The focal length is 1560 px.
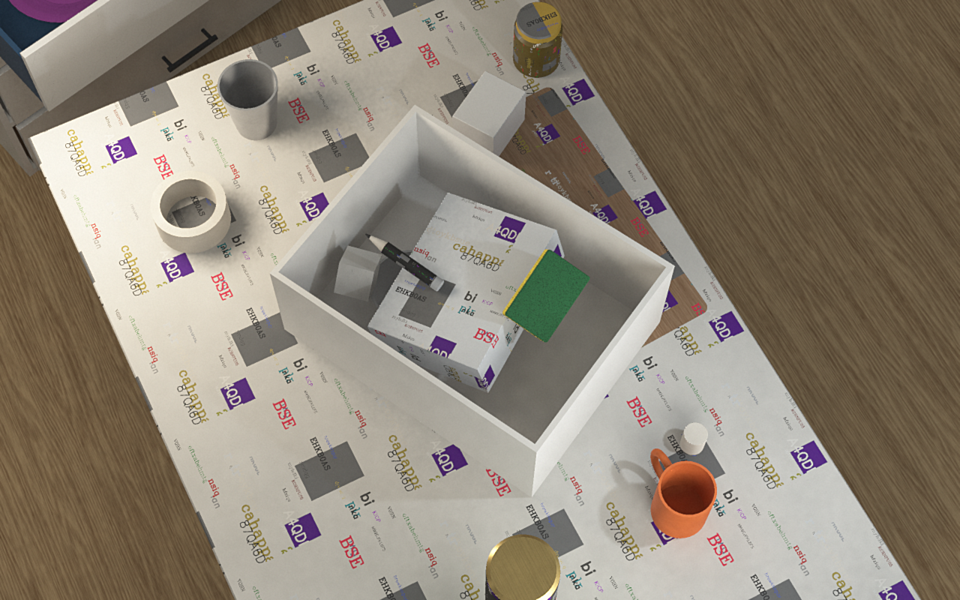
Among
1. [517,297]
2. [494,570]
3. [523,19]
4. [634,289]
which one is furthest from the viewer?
[523,19]

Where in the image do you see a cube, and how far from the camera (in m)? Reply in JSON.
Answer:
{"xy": [357, 273], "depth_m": 2.012}

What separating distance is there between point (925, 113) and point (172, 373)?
5.435ft

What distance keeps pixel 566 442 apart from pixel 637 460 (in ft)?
0.327

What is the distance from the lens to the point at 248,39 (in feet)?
10.128

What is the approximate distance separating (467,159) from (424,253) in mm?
140

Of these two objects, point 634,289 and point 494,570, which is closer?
point 494,570

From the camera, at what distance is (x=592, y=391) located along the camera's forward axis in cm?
193.1

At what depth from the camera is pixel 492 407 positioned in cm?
203.2

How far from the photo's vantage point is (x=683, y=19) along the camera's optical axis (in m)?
3.112

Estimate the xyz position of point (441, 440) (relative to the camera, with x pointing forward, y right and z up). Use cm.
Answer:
(201.6, -5.0, -18.1)

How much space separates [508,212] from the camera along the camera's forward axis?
2094 mm

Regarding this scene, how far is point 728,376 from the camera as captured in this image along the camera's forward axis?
2055mm

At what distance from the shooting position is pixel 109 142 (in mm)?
2201

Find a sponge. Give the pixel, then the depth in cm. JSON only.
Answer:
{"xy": [546, 295], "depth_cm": 191.9}

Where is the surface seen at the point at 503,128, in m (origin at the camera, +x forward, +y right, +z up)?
(2.143, 0.032, 0.235)

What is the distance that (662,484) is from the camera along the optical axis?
1.955m

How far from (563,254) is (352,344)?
305mm

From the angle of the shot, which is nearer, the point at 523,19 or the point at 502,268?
the point at 502,268
